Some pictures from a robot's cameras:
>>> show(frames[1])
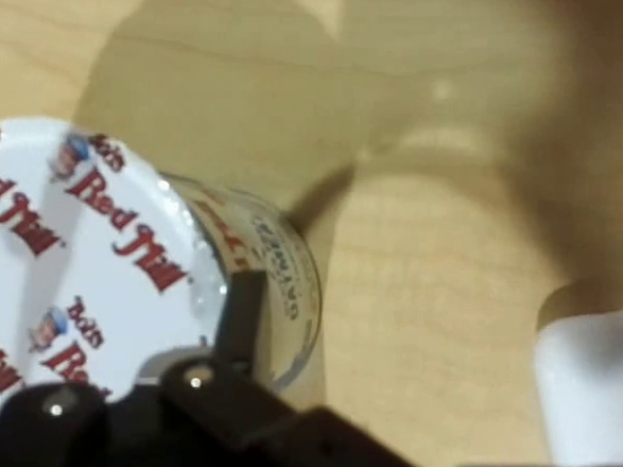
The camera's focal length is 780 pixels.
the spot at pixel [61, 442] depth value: 10.0 centimetres
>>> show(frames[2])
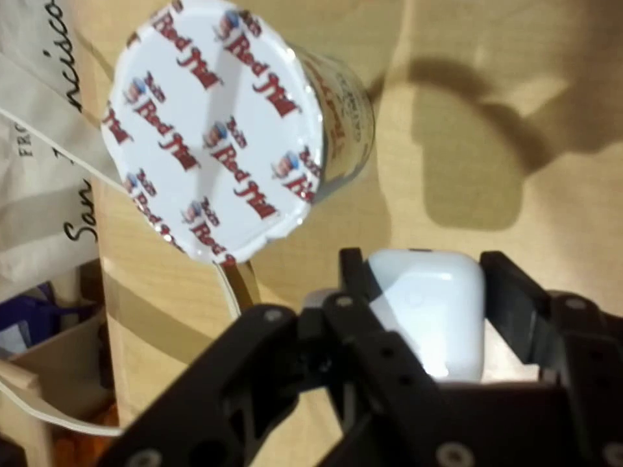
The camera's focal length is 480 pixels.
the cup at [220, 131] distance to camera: 17.4 centimetres
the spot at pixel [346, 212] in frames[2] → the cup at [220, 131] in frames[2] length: 9.7 centimetres
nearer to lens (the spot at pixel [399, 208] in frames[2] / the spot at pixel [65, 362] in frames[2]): the spot at pixel [399, 208] in frames[2]
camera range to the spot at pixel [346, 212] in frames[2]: 25.2 centimetres
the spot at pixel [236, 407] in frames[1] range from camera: 10.8 centimetres
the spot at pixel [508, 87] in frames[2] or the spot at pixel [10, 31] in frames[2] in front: the spot at pixel [508, 87] in frames[2]
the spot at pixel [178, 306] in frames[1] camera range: 16.0 centimetres
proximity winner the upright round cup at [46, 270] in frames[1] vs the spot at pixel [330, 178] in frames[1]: the upright round cup at [46, 270] in frames[1]
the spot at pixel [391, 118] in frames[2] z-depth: 22.8 centimetres
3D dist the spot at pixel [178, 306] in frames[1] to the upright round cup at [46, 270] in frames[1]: 3.3 centimetres
